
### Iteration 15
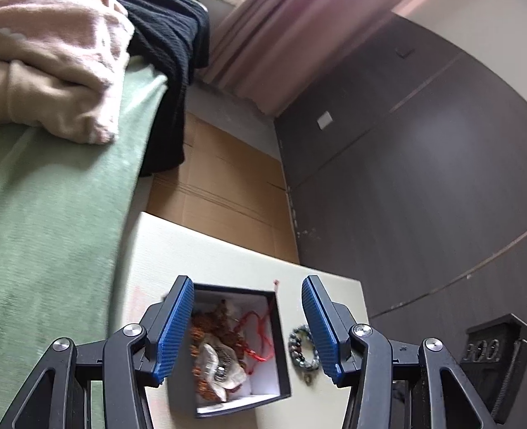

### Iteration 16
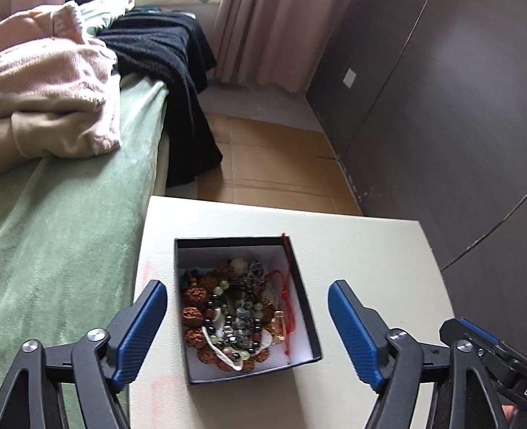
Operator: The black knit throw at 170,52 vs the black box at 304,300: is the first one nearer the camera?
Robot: No
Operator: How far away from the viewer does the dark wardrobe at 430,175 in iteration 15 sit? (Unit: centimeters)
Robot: 74.7 centimetres
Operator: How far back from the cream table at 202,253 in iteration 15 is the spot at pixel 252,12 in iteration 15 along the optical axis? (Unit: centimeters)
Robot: 72.4 centimetres
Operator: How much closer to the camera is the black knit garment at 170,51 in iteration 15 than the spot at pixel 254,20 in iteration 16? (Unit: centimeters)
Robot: 64.1 centimetres
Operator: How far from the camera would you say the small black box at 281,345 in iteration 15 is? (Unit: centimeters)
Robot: 22.6 centimetres
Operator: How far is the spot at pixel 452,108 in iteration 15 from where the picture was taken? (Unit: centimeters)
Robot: 70.8 centimetres
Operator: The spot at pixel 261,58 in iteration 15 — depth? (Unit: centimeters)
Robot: 126.3 centimetres
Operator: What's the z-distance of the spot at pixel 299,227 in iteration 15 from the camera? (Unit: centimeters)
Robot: 119.1 centimetres
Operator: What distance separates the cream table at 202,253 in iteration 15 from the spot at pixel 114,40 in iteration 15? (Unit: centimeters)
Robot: 35.1 centimetres
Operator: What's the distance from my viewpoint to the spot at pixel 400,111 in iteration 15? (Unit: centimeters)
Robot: 90.6 centimetres
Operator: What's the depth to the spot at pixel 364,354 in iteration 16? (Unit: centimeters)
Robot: 7.4 centimetres
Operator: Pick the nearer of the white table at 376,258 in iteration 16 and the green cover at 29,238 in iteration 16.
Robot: The green cover
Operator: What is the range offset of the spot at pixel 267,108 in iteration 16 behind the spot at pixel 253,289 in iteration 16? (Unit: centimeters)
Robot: 115.1 centimetres
